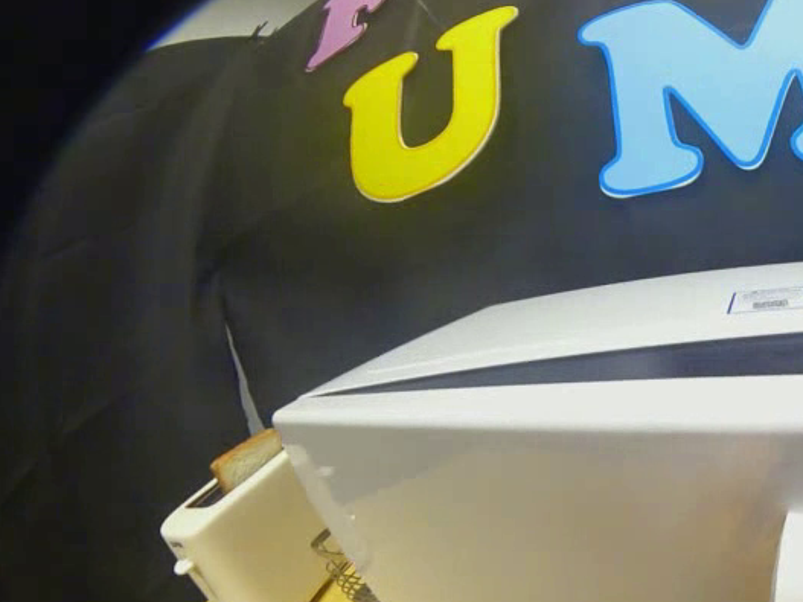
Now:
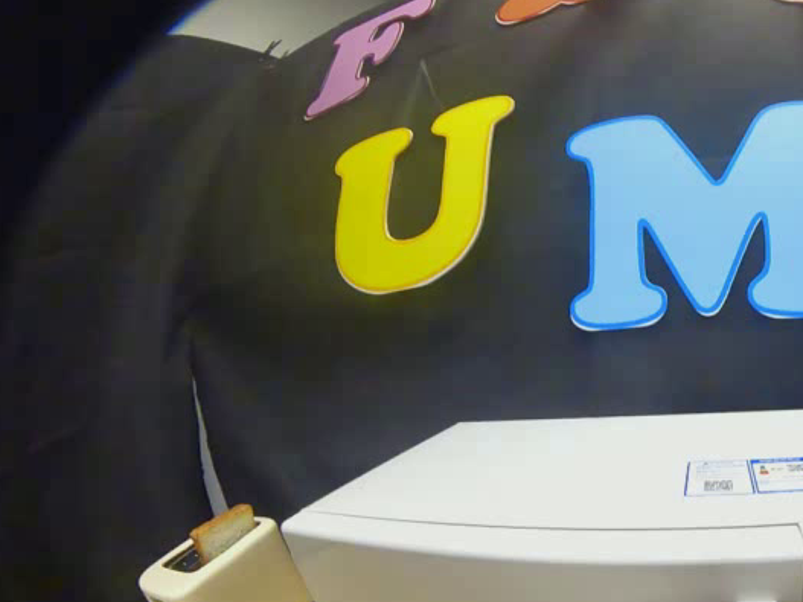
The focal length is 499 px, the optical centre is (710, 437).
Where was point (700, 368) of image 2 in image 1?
[748, 228]
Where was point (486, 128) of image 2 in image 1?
[492, 35]
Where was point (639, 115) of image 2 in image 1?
[650, 0]
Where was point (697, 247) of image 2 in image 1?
[729, 106]
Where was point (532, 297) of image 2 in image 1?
[558, 176]
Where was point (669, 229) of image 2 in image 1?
[697, 92]
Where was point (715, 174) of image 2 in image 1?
[739, 40]
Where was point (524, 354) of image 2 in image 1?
[555, 235]
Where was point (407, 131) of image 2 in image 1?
[412, 54]
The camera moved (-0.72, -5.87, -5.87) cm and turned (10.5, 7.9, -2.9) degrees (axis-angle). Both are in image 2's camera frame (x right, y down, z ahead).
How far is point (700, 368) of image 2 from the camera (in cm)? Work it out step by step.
Same point in image 1: (748, 228)
Lens distortion: too large to triangulate
Depth ~ 55.2 cm
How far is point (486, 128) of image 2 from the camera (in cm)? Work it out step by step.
Same point in image 1: (492, 35)
Lens distortion: too large to triangulate
Depth ~ 49.7 cm
